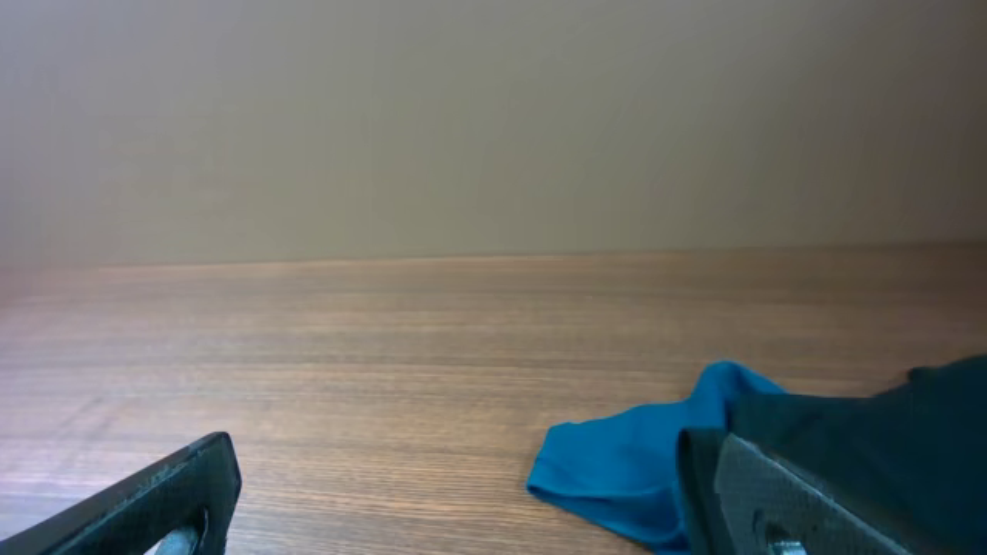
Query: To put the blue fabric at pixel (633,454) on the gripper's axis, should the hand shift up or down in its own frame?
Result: It's down.
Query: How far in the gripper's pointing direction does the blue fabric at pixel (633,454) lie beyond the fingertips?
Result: Approximately 17.1 centimetres.
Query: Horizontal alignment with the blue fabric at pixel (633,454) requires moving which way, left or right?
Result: Looks like right.
